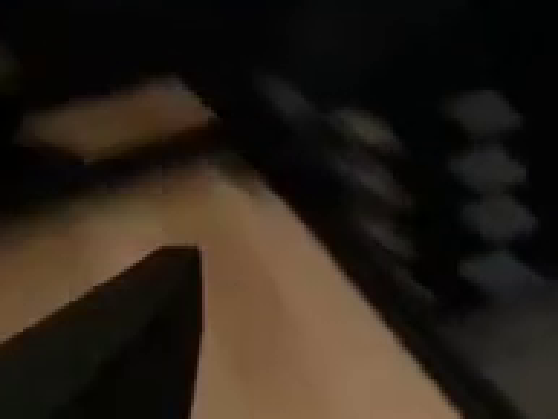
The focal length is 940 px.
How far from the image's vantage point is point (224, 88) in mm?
664

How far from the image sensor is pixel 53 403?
0.071 m

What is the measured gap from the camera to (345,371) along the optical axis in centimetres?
41.4

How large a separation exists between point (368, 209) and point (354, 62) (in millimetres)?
110

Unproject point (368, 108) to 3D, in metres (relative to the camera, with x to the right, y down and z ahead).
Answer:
(0.065, -0.073, 0.668)

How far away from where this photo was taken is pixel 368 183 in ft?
2.260

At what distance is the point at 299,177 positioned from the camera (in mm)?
596

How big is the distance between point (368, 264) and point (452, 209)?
242mm

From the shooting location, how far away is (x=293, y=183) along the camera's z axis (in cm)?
58.7

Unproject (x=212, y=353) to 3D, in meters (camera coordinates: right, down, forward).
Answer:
(-0.030, 0.066, 0.447)

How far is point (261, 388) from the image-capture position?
417mm

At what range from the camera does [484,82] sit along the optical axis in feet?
2.230

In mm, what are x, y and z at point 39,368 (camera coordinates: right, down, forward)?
(-19, 12, 77)

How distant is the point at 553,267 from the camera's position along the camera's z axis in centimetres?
75.3
